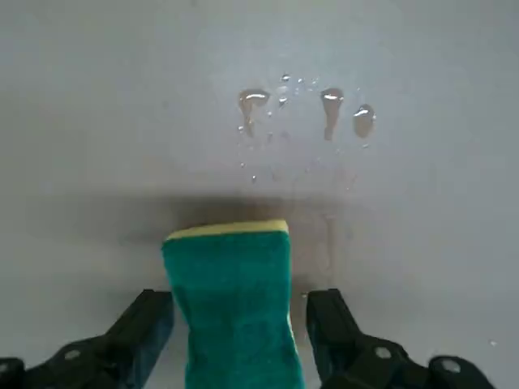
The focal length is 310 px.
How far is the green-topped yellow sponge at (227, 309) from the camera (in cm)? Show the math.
Real size ≈ 5.7 cm
Edge pixels: (183, 314), (289, 303)
Apparent size = √((289 − 183)² + (314 − 303)²) = 107 px
Depth = focal length × real size ÷ apparent size = 310 × 5.7 ÷ 107 = 16.5 cm
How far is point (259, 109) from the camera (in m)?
0.180
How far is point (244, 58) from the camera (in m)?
0.176
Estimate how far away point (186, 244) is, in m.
0.161
